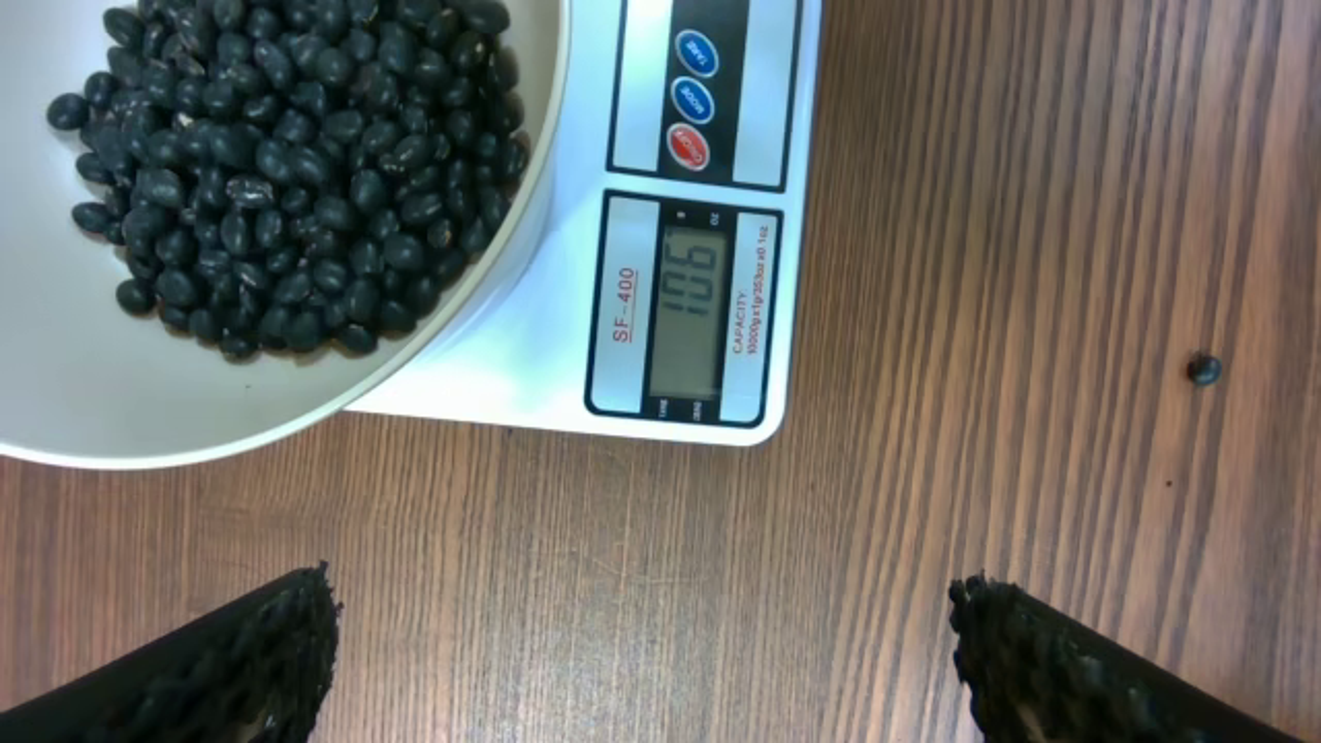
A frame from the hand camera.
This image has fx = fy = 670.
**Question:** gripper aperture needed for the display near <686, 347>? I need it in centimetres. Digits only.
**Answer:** 2.0

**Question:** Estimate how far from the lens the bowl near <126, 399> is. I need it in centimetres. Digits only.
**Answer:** 15.1

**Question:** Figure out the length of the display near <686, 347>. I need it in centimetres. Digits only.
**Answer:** 5.1

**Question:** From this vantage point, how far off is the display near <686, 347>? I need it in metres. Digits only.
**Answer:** 0.204

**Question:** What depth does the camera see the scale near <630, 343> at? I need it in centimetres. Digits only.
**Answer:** 20.2

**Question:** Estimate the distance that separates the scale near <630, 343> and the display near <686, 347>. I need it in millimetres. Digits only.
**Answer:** 17

